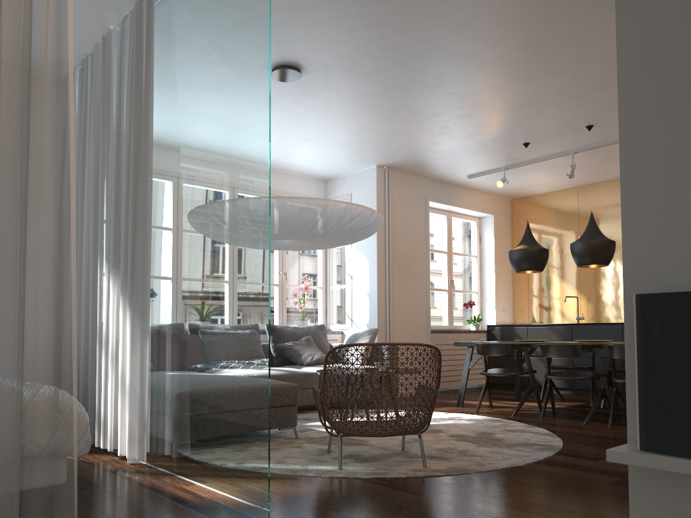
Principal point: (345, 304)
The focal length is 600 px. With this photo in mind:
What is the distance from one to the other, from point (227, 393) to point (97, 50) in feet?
9.04

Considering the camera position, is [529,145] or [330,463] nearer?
[330,463]

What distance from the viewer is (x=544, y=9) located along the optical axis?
12.2 ft

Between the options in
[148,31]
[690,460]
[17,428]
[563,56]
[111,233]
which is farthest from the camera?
[563,56]

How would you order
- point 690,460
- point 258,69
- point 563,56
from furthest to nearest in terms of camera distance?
point 563,56, point 258,69, point 690,460

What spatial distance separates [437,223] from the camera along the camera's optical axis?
177 feet

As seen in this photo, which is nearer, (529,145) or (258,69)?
(258,69)

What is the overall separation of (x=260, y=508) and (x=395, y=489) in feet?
2.29

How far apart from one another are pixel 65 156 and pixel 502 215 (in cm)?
756

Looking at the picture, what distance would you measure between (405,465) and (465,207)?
216 inches

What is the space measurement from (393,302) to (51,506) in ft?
18.1

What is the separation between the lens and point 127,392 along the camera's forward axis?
3478 mm

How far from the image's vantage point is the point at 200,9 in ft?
10.5

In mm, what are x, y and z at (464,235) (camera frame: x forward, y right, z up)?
(55116, 11001, 6358)

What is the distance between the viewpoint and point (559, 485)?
300 cm

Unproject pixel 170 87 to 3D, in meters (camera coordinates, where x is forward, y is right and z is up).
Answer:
(3.45, -1.01, 1.25)

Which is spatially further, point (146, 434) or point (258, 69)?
point (146, 434)

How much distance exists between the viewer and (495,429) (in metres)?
4.73

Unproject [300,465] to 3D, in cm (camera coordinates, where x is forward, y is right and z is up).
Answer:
(343, -26, -93)

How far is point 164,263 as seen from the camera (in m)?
3.44

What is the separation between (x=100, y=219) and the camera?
390 cm

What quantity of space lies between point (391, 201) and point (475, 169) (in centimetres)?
111

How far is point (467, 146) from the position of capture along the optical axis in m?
6.46
